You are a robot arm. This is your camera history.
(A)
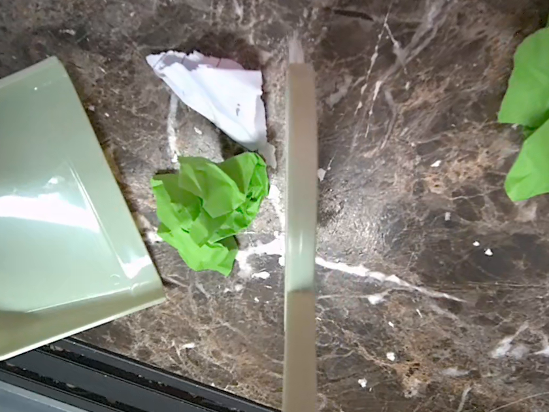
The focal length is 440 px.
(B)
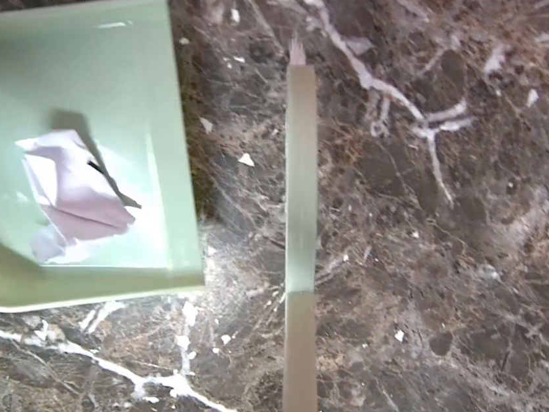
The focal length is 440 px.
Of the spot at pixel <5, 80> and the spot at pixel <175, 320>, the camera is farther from the spot at pixel <175, 320>.
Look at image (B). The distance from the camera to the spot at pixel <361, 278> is 27.4 cm.
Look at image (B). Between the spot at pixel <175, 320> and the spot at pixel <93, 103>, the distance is 13.2 cm.
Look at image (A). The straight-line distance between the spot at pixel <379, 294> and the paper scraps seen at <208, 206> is 10.6 cm.
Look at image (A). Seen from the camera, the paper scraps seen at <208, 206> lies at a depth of 21.0 cm.
